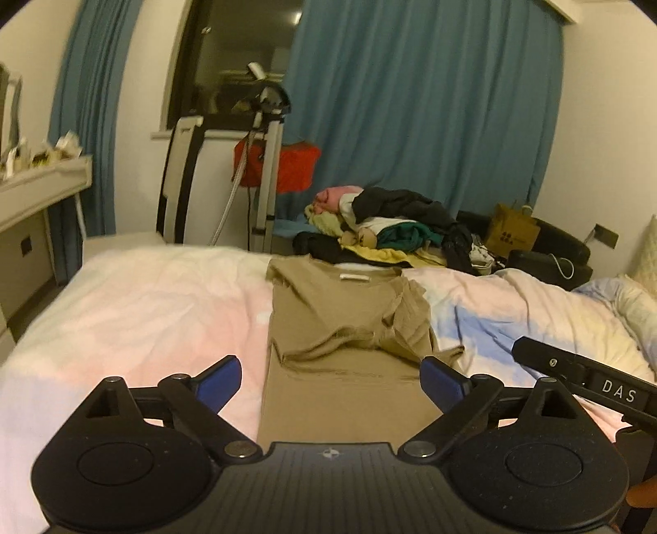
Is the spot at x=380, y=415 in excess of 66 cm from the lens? No.
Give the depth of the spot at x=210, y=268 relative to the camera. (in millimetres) Around 521 mm.
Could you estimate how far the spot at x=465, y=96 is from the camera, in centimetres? That's 141.6 cm.
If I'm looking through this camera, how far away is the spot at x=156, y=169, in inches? 59.4 in or so.
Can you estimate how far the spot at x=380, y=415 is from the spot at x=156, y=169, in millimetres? 1803 mm
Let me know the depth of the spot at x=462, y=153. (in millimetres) Estimated at 1562 mm.
